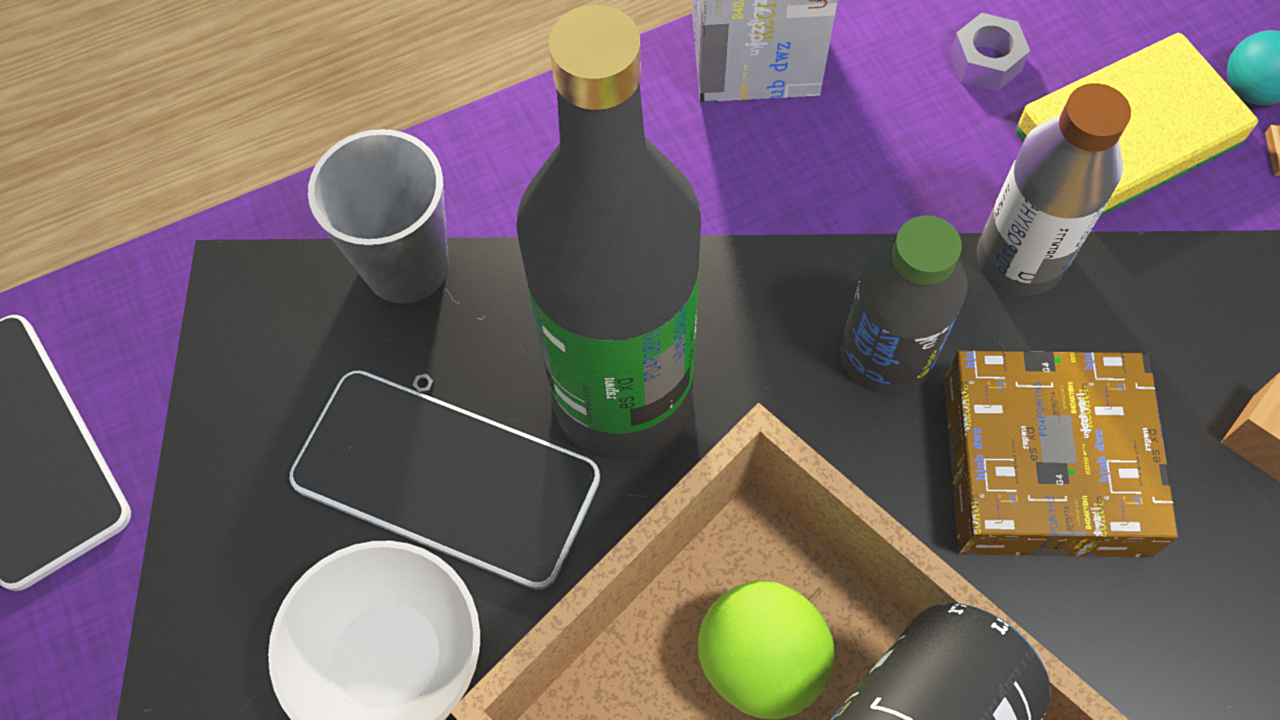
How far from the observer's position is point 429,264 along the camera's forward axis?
2.246 feet

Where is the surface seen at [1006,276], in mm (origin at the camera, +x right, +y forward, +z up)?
(202, 700, 46)

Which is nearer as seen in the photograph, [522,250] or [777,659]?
[522,250]

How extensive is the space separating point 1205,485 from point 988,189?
20.4cm

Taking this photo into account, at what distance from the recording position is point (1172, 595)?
0.641 m

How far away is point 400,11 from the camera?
1.737m

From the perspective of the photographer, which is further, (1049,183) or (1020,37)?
(1020,37)

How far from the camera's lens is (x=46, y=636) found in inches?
25.31

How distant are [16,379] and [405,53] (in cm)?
109.9

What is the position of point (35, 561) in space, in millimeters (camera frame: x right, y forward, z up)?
(-310, 651, -103)

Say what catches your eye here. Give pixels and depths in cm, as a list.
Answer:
- nut (993, 38): 77.4 cm
- sponge (1164, 117): 72.9 cm

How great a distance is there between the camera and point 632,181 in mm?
472

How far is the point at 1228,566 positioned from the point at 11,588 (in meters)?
0.620

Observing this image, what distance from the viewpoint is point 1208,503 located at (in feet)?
2.166

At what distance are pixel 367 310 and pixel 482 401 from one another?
0.088 metres

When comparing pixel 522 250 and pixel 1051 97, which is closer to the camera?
pixel 522 250

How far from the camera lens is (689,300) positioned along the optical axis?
0.549 meters

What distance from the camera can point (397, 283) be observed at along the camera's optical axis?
2.254 feet
